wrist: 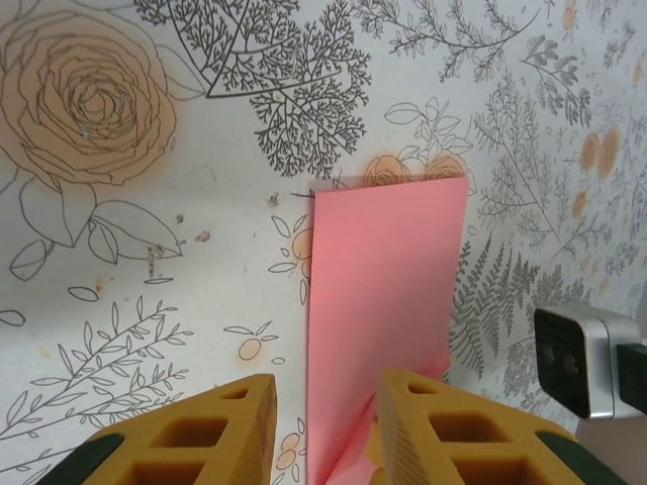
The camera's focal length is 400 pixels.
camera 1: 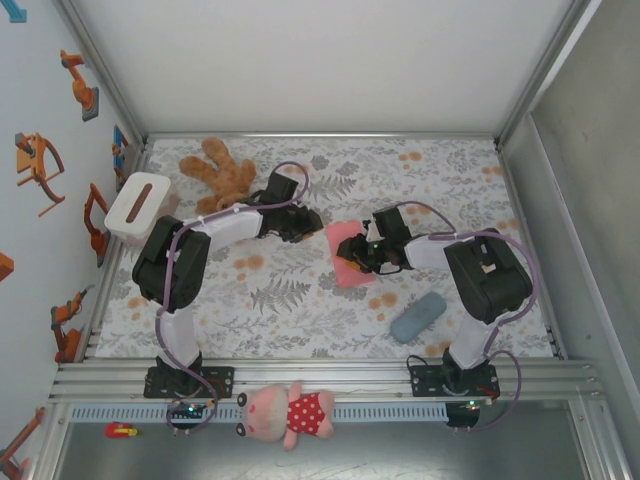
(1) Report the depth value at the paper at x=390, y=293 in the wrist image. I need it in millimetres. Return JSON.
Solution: {"value_mm": 180}
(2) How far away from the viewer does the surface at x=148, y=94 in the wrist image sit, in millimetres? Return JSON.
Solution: {"value_mm": 101}
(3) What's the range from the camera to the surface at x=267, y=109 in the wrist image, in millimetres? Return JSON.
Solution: {"value_mm": 123}
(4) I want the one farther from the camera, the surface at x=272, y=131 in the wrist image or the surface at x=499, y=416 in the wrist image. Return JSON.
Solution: {"value": "surface at x=272, y=131 in the wrist image"}
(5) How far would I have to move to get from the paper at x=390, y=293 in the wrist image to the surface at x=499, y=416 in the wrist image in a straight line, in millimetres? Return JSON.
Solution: {"value_mm": 113}
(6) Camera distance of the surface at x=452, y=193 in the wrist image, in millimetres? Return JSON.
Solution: {"value_mm": 193}
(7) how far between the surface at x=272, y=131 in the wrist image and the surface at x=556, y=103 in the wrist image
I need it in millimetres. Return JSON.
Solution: {"value_mm": 201}
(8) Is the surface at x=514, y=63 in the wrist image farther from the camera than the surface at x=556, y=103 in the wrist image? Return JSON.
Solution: {"value": false}
